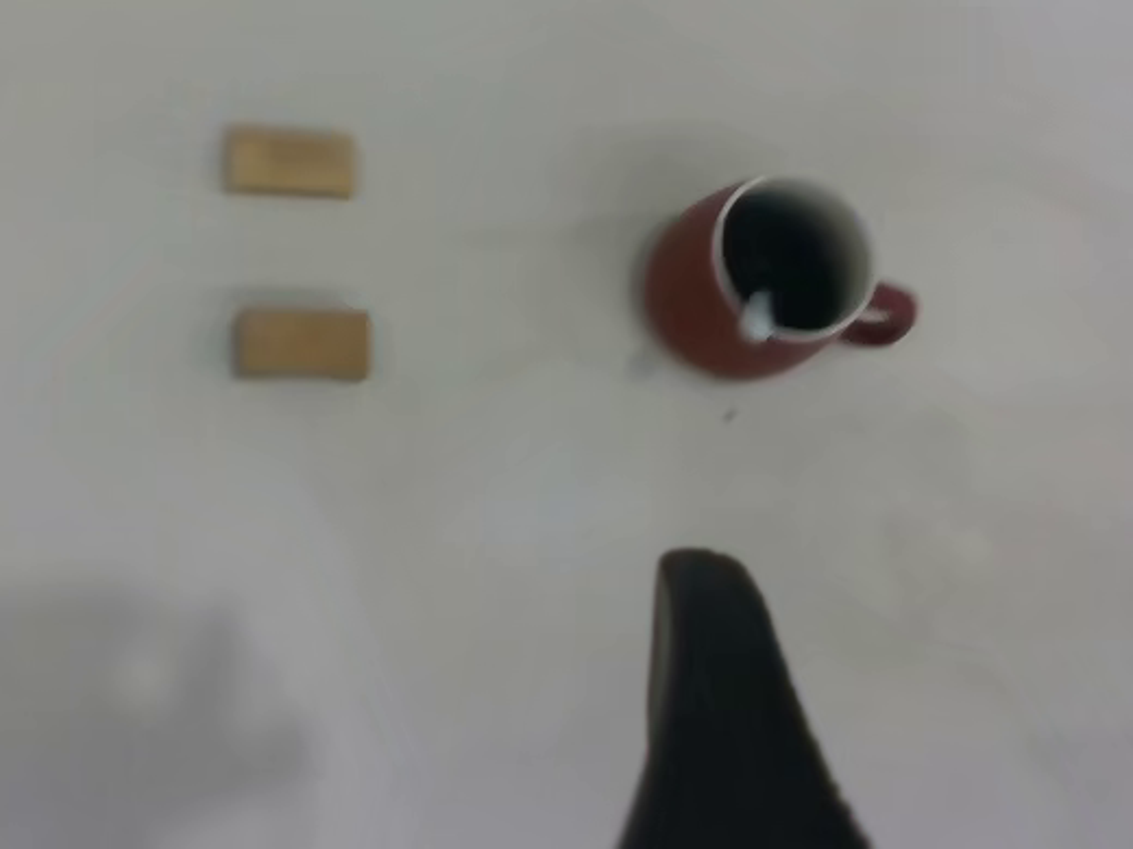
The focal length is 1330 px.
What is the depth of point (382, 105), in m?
0.68
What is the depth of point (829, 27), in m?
0.74
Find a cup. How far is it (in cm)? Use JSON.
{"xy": [763, 277], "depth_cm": 67.1}
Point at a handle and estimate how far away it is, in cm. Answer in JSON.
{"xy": [894, 310], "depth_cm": 67.4}
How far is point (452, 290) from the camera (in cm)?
66.1
